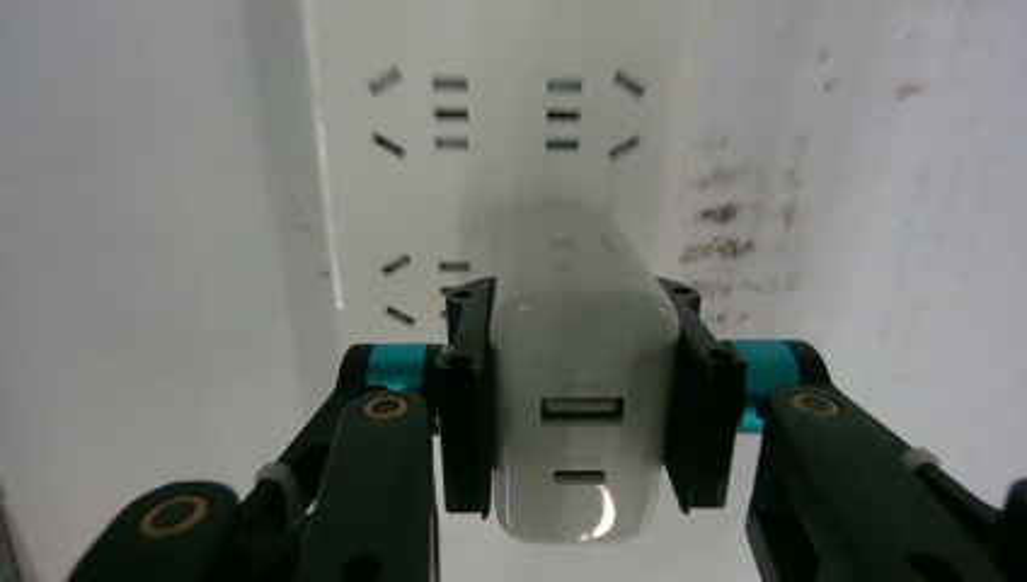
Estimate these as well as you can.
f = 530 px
How long is it, the white charger? Report lengths in cm.
Answer:
7.2 cm
Can the hand, opened 4 cm, get around the white charger? Write 1 for yes and 0 for no.
Answer:
1
From this vantage point, how far off is the white charger? Report lengths in cm.
Answer:
7.9 cm
